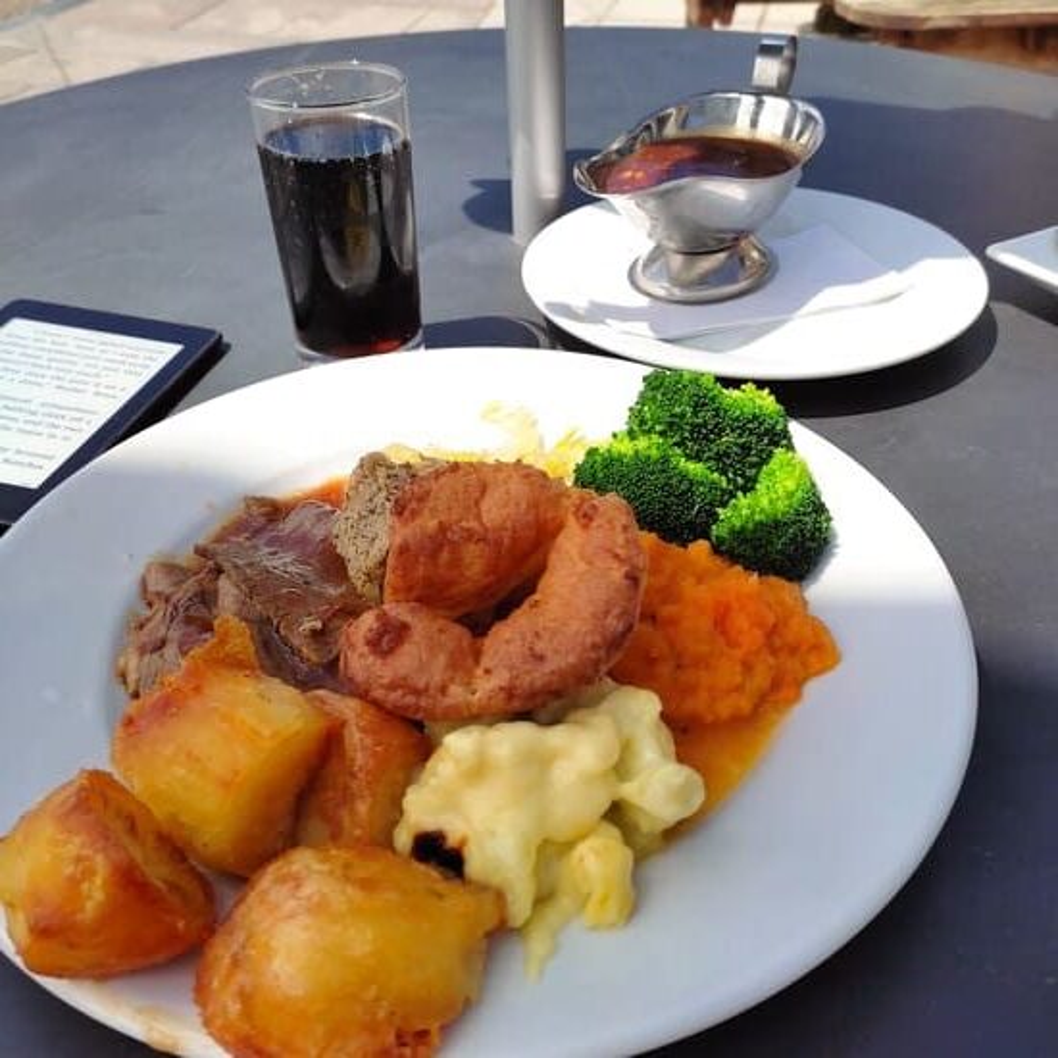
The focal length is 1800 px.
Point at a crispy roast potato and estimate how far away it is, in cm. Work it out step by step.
Position in the image: (222, 753)
Edge pixels: (218, 618), (233, 872)
Size in the image = sqrt((233 - 218)**2 + (872 - 618)**2) = 254 px
True size ~ 7.1 cm
Distance = focal length * true size / size in the image = 1800 * 7.1 / 254 = 50.3 cm
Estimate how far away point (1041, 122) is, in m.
0.90
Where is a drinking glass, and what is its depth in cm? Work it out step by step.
Position in the image: (343, 204)
Edge pixels: (320, 66), (362, 354)
Size in the image = sqrt((362 - 320)**2 + (354 - 66)**2) = 291 px
True size ~ 11.4 cm
Distance = focal length * true size / size in the image = 1800 * 11.4 / 291 = 70.5 cm
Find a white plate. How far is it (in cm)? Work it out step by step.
Position in the image: (810, 335)
Edge pixels: (533, 301), (987, 293)
Size in the image = sqrt((987 - 533)**2 + (301 - 293)**2) = 454 px
True size ~ 18.0 cm
Distance = focal length * true size / size in the image = 1800 * 18.0 / 454 = 71.4 cm
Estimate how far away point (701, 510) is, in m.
0.62
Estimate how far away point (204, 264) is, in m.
0.82
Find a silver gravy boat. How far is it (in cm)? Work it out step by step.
Position in the image: (712, 202)
Edge pixels: (647, 295), (795, 39)
Size in the image = sqrt((795 - 647)**2 + (295 - 39)**2) = 296 px
True size ~ 12.3 cm
Distance = focal length * true size / size in the image = 1800 * 12.3 / 296 = 74.8 cm
